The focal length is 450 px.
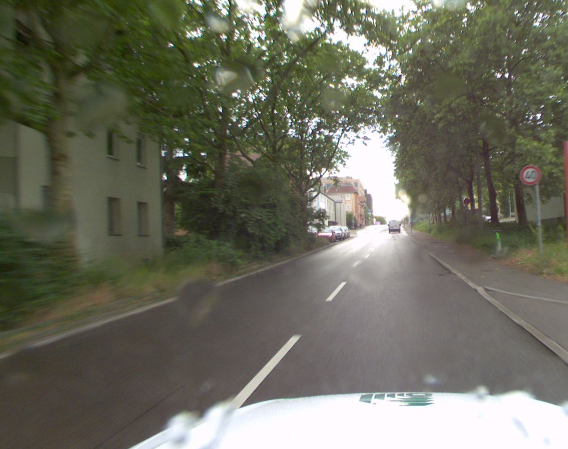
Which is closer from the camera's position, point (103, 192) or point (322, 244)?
point (103, 192)

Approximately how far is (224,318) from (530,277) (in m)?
7.40

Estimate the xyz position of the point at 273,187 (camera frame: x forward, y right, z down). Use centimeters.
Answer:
(1791, -23, -144)

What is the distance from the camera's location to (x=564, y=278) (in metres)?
9.33

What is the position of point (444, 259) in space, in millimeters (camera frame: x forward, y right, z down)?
(17498, 6660, 1459)

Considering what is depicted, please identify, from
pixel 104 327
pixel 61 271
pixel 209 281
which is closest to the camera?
pixel 104 327

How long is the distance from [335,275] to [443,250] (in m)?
11.6

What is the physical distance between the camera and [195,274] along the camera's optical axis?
42.2 ft

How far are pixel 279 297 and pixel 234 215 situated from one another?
24.9ft

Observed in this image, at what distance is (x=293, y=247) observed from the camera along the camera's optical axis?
2474cm

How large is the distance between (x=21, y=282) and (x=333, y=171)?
107 ft

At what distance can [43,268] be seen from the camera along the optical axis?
7594 millimetres

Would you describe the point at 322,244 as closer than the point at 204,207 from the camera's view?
No

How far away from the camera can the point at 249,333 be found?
22.2 feet

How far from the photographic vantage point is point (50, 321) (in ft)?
25.9

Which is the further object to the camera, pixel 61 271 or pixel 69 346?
pixel 61 271

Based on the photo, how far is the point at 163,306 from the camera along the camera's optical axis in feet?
32.0

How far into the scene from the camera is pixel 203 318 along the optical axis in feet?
26.6

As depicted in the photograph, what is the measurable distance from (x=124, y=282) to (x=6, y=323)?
266 cm

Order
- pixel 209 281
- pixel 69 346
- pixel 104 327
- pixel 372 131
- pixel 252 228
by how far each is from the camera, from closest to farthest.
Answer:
pixel 69 346, pixel 104 327, pixel 209 281, pixel 252 228, pixel 372 131

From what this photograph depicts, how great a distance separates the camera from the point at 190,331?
7024 mm

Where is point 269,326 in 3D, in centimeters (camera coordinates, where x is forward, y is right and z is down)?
(717, -16, 156)

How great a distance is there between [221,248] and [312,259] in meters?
7.15
